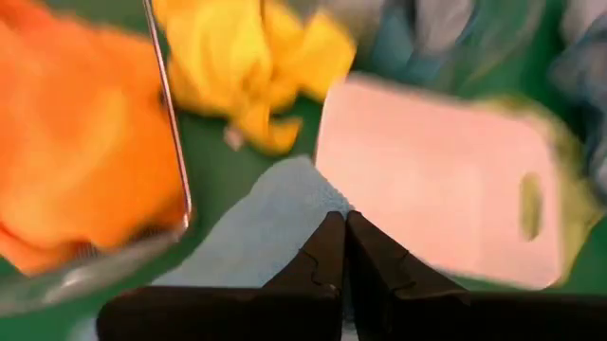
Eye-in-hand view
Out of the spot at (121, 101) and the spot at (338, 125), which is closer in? spot at (121, 101)
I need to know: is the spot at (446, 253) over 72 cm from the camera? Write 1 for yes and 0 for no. 0
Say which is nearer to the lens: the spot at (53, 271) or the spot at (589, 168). spot at (53, 271)
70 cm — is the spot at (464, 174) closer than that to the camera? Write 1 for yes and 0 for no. 1
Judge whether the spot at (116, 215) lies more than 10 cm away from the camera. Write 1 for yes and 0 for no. 1
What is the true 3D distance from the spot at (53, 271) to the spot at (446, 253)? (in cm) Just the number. 30
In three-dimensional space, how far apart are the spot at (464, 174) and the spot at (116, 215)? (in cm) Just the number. 31
